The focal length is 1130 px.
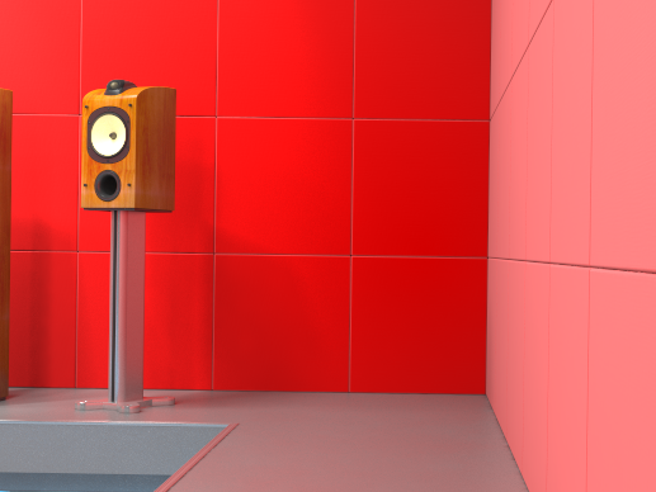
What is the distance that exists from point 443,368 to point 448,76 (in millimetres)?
1063

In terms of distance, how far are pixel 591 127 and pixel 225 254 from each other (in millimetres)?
2683

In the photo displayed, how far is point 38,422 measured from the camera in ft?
11.1

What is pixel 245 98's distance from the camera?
4.14 metres

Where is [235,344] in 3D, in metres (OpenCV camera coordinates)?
(-0.34, 0.36, 4.14)

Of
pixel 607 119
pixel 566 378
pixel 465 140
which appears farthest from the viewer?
pixel 465 140

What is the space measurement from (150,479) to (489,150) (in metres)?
1.65

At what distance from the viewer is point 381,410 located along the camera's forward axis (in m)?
3.66

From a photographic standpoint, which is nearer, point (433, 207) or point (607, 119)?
point (607, 119)

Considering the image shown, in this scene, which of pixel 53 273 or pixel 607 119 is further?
pixel 53 273

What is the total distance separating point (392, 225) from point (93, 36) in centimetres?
129

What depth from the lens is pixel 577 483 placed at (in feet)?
5.44

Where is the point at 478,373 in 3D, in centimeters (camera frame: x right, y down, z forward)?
(55, 46, 407)

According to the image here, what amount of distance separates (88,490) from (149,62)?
1.55m

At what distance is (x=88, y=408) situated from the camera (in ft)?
11.9

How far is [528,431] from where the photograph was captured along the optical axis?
2.44 meters

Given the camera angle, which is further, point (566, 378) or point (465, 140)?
point (465, 140)

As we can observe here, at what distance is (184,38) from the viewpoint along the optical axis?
416 cm

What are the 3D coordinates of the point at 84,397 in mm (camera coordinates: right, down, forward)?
(-834, 522, 3941)

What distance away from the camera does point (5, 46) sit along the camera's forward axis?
4218 millimetres

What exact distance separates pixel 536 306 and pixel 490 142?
1787mm

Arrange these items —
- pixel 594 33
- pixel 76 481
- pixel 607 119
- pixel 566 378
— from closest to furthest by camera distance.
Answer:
pixel 607 119 < pixel 594 33 < pixel 566 378 < pixel 76 481

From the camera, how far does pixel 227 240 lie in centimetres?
414
